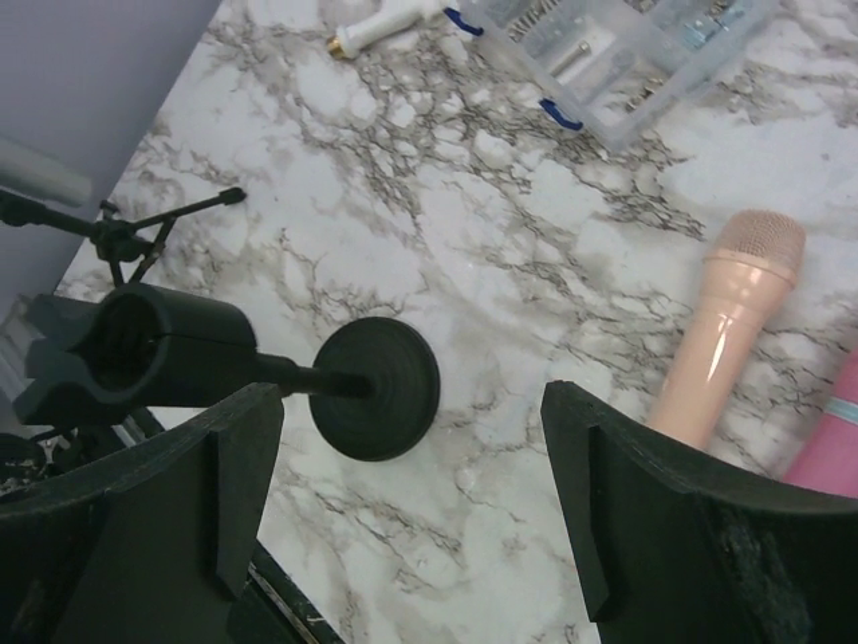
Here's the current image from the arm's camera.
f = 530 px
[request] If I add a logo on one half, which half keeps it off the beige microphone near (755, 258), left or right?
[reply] left
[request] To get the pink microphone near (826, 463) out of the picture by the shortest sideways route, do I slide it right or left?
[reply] right
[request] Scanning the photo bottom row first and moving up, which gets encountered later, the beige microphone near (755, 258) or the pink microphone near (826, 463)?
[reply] the beige microphone
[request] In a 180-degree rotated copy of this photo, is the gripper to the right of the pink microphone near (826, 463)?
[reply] yes
